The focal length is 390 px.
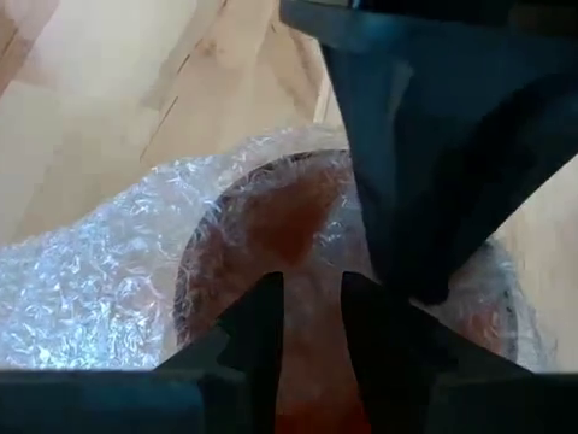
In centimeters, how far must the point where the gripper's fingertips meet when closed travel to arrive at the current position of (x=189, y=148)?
13.4

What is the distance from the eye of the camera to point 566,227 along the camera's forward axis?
0.739 ft

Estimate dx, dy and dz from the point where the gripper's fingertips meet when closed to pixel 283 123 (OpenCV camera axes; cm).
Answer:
(-1.0, -7.5, 11.8)

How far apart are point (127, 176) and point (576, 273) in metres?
0.248

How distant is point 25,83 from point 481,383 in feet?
0.851

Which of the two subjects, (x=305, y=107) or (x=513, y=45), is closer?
(x=513, y=45)

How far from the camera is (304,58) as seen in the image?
24.8 centimetres

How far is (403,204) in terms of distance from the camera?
0.086m

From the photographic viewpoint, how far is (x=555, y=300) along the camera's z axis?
0.208 metres

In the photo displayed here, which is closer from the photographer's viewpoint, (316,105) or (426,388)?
(426,388)

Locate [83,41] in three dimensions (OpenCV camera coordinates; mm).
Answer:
(-124, -106, 231)

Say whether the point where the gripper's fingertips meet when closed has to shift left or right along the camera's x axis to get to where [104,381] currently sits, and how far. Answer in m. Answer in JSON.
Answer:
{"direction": "left", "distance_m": 0.023}

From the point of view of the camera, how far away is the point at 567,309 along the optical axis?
0.680ft

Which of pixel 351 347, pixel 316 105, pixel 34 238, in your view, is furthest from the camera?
pixel 316 105

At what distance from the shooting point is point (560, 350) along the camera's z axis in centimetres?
19.9

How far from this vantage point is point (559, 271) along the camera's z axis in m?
0.215

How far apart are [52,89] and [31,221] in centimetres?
7.9

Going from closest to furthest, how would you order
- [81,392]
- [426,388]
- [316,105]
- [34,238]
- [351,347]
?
[81,392], [426,388], [351,347], [34,238], [316,105]

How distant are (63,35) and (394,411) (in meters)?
0.266

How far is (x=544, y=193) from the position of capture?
0.763ft

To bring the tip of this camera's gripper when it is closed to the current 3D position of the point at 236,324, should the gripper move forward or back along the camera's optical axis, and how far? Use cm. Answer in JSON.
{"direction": "back", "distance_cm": 3.7}

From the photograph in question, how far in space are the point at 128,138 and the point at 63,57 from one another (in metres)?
0.069

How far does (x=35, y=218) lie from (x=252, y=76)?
0.143 m

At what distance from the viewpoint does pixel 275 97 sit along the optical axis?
233mm

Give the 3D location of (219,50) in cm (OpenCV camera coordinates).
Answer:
(-4.3, -10.3, 24.1)

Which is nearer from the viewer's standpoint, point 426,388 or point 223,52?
point 426,388

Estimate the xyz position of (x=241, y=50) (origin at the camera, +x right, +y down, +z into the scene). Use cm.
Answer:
(-3.0, -10.4, 24.3)
